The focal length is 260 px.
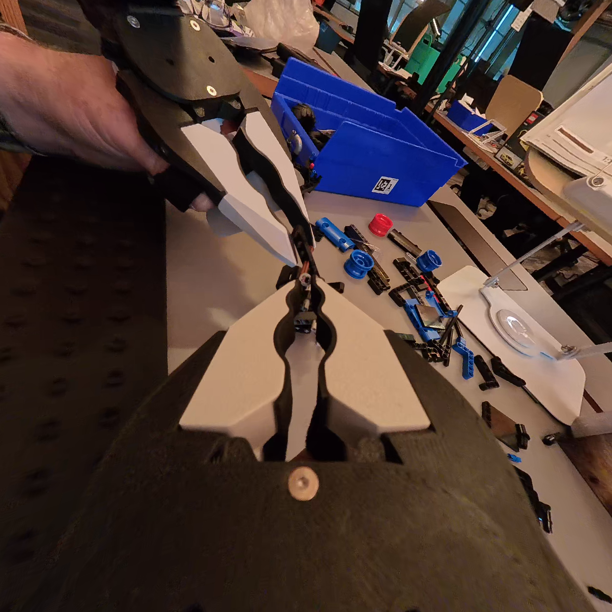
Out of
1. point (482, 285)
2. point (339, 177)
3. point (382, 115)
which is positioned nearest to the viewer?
point (339, 177)

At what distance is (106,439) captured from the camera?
0.130 m

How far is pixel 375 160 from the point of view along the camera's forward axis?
1.258 ft

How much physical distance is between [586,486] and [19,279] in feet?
1.659

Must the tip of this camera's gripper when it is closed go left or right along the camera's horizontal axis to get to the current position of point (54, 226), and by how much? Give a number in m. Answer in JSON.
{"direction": "left", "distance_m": 0.182}

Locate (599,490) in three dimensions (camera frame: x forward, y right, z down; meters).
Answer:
(0.251, 0.287, 0.181)

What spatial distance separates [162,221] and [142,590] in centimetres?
25.6

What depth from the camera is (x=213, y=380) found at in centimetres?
7.5

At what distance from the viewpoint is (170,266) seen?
22.6cm

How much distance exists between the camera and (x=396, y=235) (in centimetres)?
39.8

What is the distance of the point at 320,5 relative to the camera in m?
4.333

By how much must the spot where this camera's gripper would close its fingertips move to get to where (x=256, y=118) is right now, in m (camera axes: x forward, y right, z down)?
(0.026, -0.035, -0.116)

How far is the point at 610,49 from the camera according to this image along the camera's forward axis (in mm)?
4733

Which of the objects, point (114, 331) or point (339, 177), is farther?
point (339, 177)

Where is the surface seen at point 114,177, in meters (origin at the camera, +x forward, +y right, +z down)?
(0.235, -0.175, -0.118)

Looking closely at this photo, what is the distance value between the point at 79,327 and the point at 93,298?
22 mm

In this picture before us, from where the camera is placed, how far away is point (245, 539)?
4.2 centimetres

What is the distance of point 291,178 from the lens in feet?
0.619

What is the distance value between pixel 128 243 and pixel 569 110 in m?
0.446

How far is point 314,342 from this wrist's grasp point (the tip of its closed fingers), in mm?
97

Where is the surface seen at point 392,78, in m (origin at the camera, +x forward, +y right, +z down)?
(2.089, 0.704, -1.853)

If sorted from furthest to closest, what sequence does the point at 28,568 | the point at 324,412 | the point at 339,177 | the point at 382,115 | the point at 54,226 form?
the point at 382,115
the point at 339,177
the point at 54,226
the point at 28,568
the point at 324,412

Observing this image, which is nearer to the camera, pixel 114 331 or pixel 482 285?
pixel 114 331

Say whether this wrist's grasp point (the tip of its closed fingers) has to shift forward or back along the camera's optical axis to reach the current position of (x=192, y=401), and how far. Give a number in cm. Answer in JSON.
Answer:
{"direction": "back", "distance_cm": 8.4}

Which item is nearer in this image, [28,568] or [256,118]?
[28,568]

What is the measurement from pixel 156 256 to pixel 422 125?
567 millimetres

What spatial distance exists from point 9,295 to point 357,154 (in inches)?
15.28
